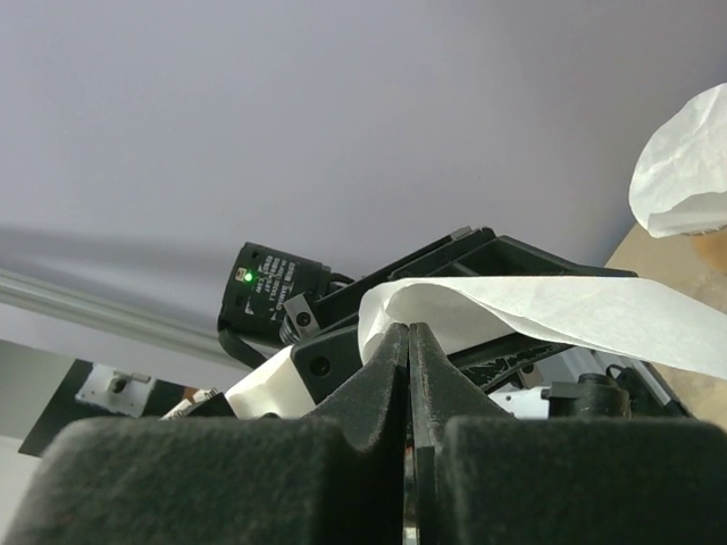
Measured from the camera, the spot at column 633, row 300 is 13 cm away.
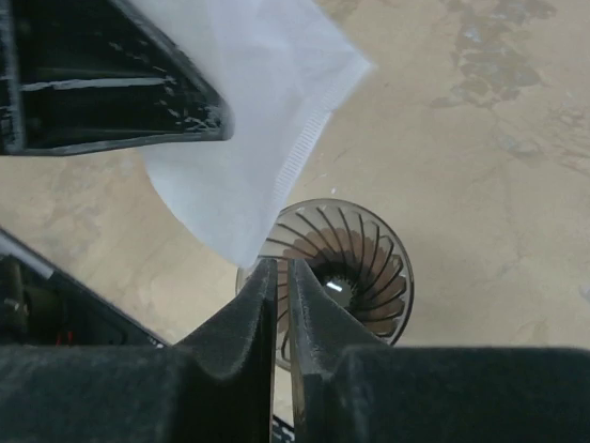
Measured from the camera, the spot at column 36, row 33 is 14 cm away.
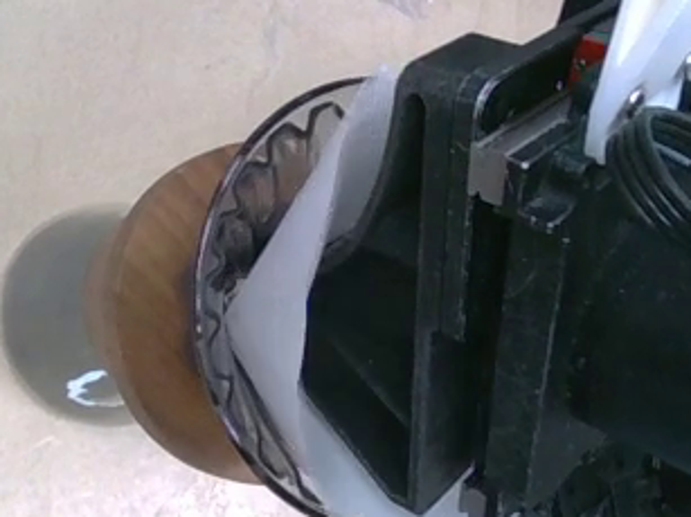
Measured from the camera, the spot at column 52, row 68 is 40 cm away.
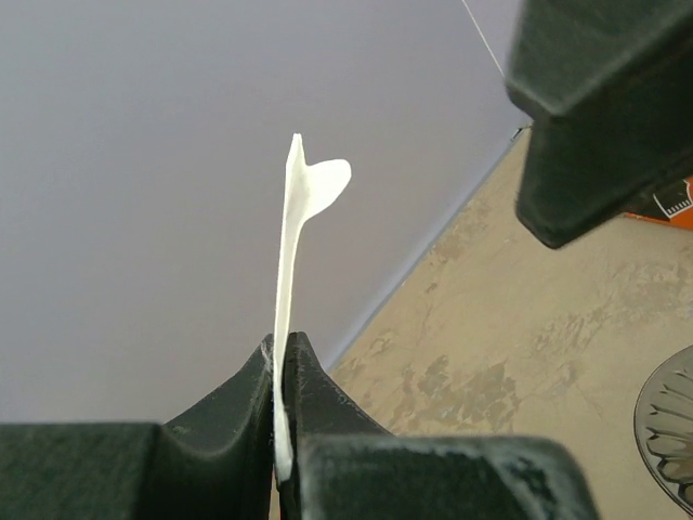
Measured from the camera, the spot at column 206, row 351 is 69 cm away.
